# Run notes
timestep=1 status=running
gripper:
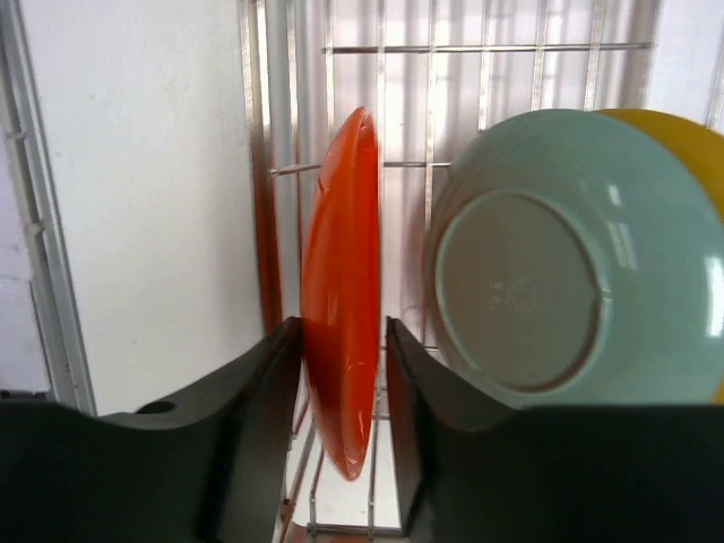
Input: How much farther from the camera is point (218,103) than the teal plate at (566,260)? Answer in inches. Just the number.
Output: 4.6
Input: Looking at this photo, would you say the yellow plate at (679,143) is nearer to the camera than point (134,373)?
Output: yes
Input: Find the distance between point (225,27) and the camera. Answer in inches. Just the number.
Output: 10.5
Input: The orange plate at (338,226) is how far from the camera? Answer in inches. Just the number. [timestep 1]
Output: 5.2
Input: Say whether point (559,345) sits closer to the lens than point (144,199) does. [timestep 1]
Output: yes
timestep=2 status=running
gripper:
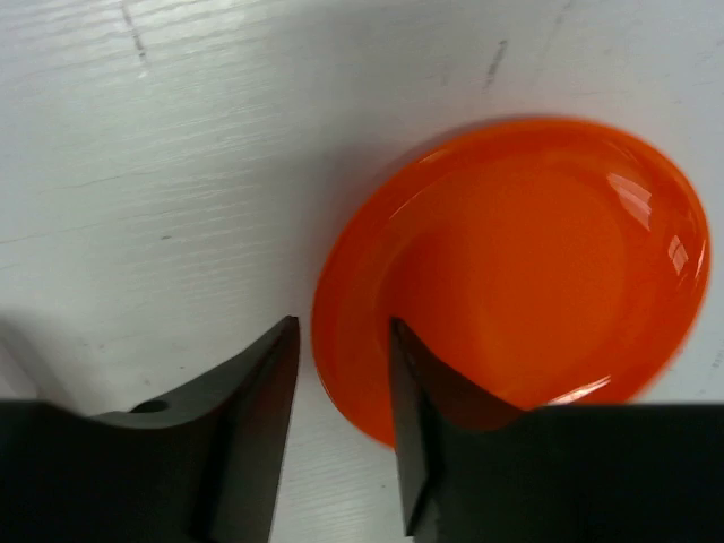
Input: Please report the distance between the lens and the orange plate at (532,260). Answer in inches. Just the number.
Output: 6.7
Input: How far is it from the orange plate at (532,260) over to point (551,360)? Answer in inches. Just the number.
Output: 2.0
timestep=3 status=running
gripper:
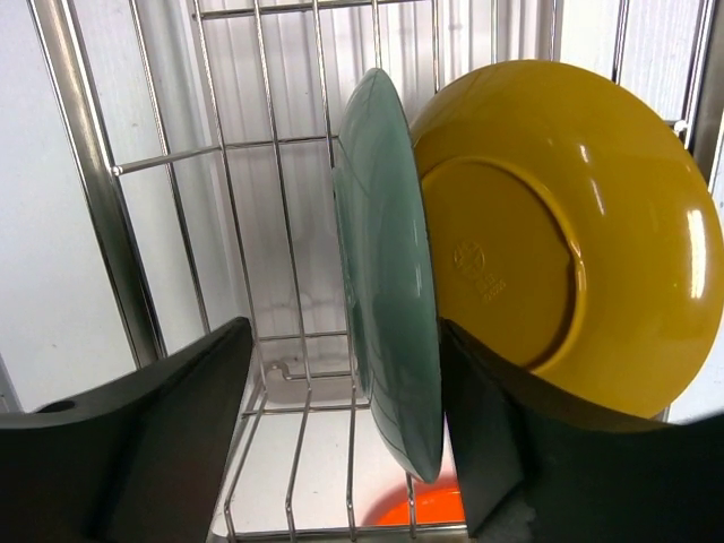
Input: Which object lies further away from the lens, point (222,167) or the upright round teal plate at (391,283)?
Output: point (222,167)
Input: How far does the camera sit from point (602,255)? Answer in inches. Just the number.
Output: 5.4
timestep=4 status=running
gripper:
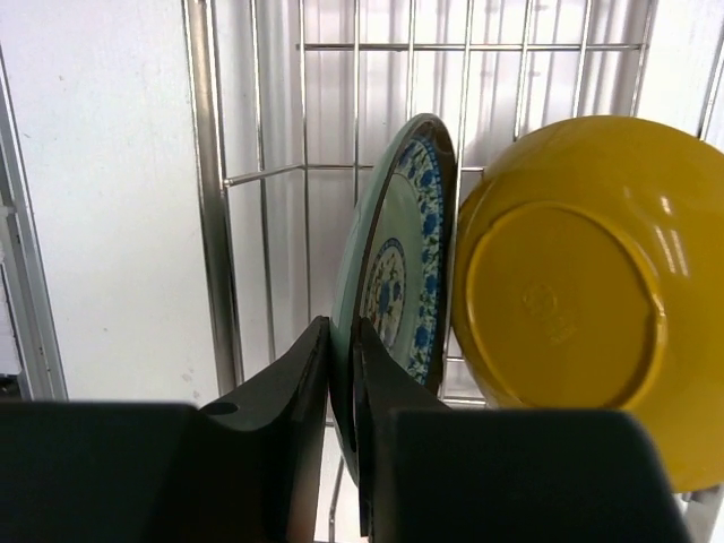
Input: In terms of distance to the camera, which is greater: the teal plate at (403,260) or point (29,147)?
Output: point (29,147)
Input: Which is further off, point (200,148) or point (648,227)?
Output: point (200,148)
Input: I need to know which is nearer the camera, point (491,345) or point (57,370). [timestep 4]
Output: point (491,345)
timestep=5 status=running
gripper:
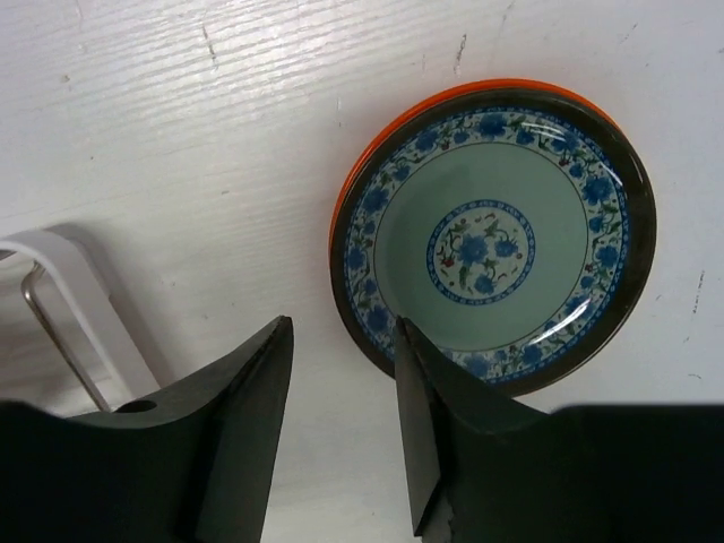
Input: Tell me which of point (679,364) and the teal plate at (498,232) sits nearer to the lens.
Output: teal plate at (498,232)
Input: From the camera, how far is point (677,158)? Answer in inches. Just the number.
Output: 8.4
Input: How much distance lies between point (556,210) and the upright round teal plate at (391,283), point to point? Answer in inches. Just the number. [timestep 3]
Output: 2.7
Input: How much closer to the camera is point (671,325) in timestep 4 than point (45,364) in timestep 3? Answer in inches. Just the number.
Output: 6.8
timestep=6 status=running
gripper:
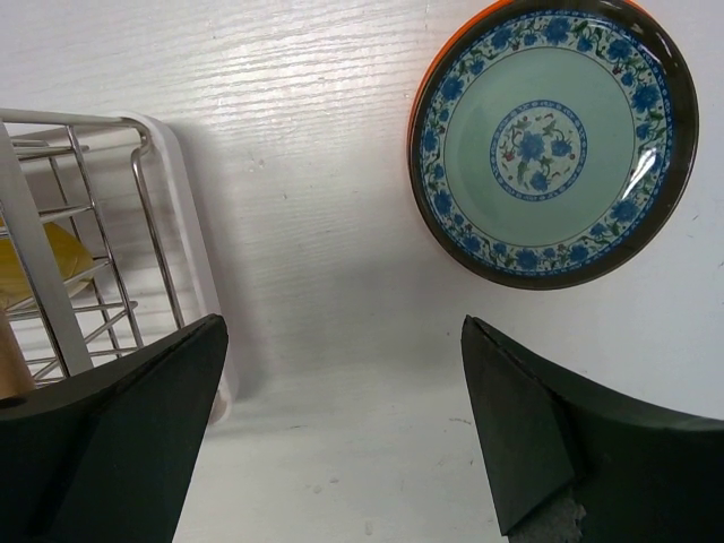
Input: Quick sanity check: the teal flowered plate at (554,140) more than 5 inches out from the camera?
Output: yes
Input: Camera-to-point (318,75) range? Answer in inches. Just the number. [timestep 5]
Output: 7.5
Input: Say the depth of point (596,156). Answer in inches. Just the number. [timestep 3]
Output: 5.2
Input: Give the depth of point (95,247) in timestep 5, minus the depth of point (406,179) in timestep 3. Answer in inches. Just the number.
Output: 4.3
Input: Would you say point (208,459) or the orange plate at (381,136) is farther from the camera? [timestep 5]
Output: orange plate at (381,136)
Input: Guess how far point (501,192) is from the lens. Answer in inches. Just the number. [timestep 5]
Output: 8.1
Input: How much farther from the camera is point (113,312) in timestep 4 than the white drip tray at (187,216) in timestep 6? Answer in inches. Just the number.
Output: 2.4
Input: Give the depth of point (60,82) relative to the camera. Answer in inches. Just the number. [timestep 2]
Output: 5.0
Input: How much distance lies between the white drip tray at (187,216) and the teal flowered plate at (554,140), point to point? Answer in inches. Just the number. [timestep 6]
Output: 8.4
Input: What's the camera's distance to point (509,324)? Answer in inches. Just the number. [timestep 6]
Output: 11.2
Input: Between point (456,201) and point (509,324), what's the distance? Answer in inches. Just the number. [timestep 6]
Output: 3.6
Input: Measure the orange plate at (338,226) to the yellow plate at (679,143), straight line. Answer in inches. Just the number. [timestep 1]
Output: 4.8
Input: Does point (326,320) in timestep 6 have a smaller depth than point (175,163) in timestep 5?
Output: no
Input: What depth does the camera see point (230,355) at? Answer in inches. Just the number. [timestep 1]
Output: 12.8
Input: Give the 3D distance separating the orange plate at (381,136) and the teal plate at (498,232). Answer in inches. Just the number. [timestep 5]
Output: 2.9
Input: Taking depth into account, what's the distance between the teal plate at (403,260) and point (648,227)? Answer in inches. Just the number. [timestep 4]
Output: 3.7
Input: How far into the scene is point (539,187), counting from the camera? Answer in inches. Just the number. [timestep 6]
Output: 9.8
